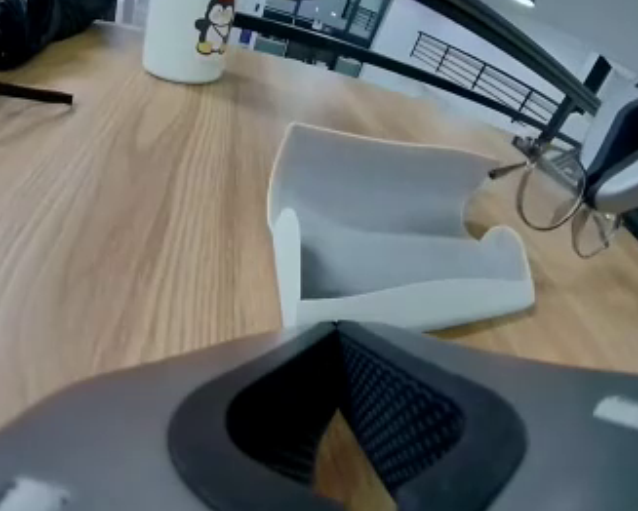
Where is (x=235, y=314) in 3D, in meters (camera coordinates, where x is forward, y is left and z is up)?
(0.126, 0.035, -0.026)

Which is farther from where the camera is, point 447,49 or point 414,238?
point 447,49

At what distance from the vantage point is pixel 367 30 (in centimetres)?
436.6

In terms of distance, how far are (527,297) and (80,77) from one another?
39.6cm

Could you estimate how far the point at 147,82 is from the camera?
219 millimetres

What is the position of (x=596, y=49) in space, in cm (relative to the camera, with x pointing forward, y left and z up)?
(282.8, -454.4, 300.0)

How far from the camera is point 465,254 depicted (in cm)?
19.5

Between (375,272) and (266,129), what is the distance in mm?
154

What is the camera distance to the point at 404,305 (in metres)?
0.15

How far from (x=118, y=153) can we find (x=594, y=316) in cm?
38.5

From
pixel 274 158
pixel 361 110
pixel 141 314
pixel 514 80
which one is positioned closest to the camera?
pixel 141 314

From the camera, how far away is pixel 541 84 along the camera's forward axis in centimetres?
377.2

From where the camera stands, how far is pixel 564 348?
6.75 inches

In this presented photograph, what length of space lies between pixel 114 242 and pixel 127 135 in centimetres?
9.4

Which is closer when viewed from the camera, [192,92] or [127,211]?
[127,211]

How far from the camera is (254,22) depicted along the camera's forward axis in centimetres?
46.9

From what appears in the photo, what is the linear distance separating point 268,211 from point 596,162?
0.22 meters

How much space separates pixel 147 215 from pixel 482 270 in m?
0.21

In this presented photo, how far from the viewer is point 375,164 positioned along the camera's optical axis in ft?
0.53

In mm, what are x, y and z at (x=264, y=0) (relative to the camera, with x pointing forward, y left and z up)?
(3970, 1070, 4478)

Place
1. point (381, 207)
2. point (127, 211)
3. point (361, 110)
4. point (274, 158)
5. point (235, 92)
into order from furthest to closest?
point (361, 110), point (235, 92), point (274, 158), point (381, 207), point (127, 211)

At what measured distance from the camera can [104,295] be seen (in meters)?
0.11

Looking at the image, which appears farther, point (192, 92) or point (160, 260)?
point (192, 92)
